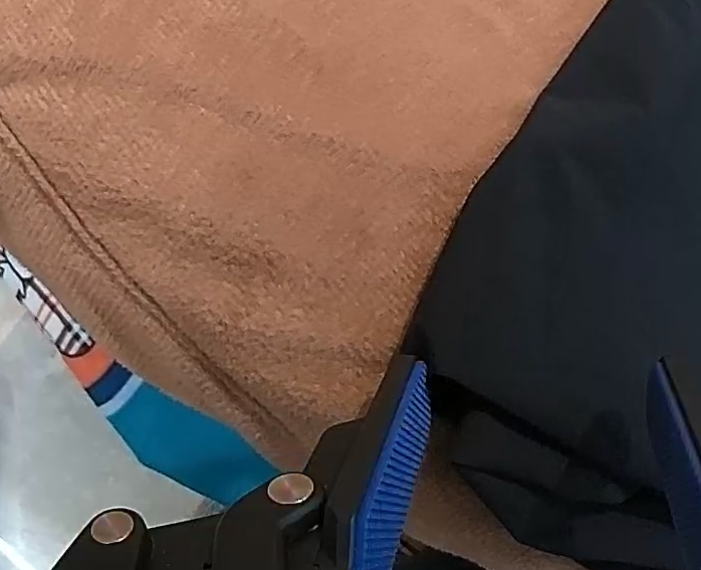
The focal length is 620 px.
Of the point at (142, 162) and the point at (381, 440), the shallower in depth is the point at (381, 440).
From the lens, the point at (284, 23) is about 13.6 cm away.
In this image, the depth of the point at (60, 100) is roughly 11.6 cm.
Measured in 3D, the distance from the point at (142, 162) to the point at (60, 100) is 2.3 cm.
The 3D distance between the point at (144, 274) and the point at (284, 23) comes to 6.6 cm.
